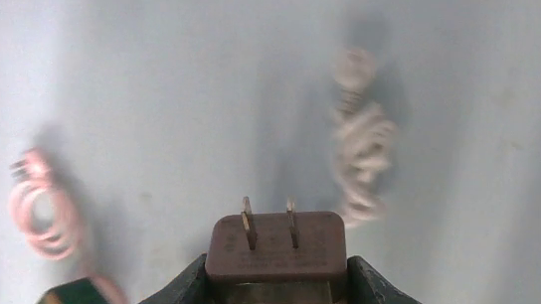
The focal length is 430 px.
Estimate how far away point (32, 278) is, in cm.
56.8
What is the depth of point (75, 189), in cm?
53.0
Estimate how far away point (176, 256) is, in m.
0.495
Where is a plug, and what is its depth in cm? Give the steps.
Location: (277, 252)
Endpoints: (207, 273), (346, 273)
Span in pixels = 346 - 207 = 139 px
True span ≈ 3.8 cm
Depth = focal length · true span / span in pixels = 430 · 3.8 / 139 = 11.8 cm
